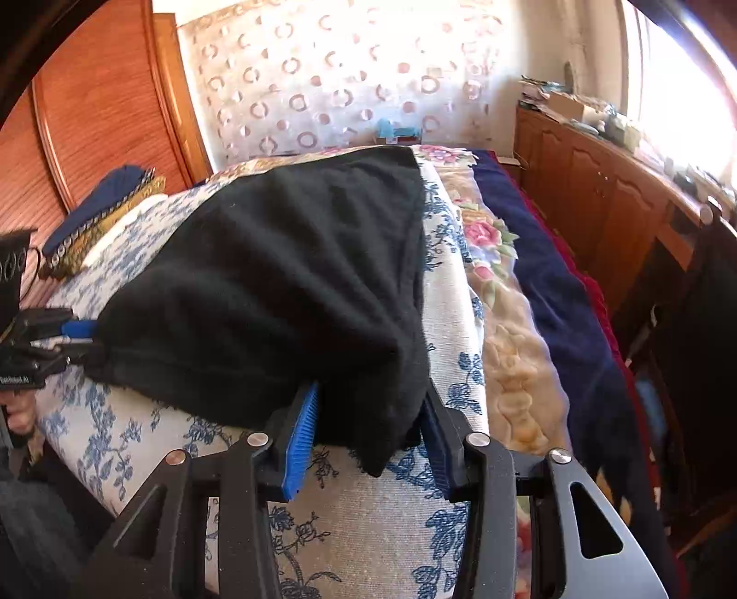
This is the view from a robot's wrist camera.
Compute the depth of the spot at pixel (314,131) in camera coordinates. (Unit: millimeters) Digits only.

1720

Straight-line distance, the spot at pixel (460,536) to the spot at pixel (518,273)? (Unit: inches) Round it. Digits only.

22

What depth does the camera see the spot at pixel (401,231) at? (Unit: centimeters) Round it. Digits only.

16

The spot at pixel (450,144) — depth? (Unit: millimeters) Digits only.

1667

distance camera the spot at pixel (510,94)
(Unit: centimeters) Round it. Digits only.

133

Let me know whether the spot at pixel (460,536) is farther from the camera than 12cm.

no

